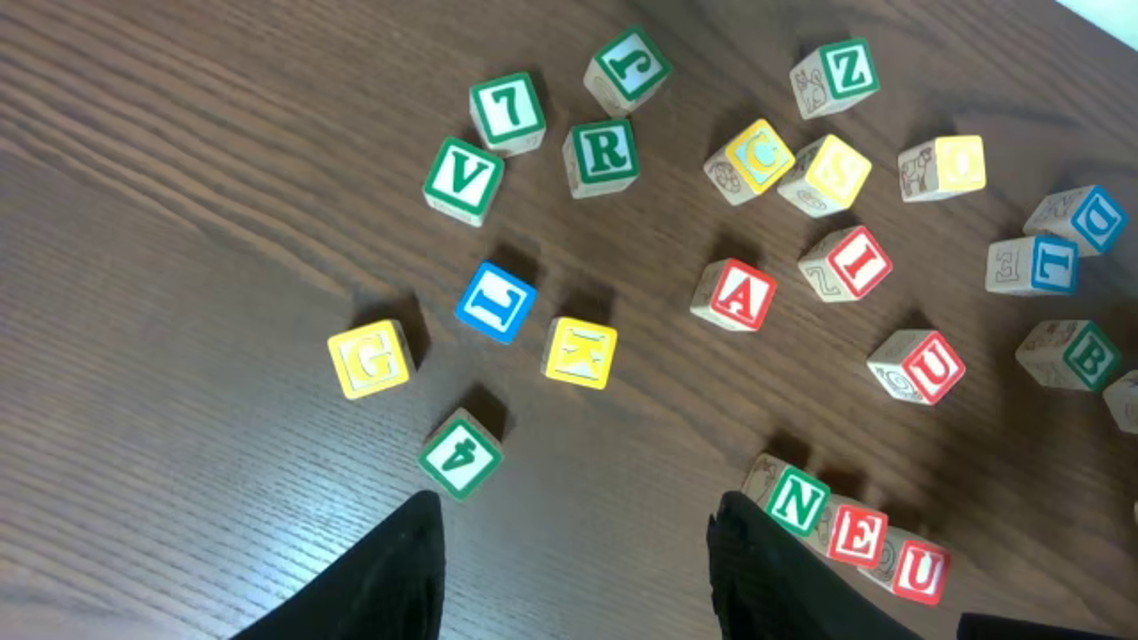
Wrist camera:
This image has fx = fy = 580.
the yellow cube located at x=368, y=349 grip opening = 33 millimetres
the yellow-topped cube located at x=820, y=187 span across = 35 millimetres
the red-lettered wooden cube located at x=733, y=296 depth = 293 millimetres
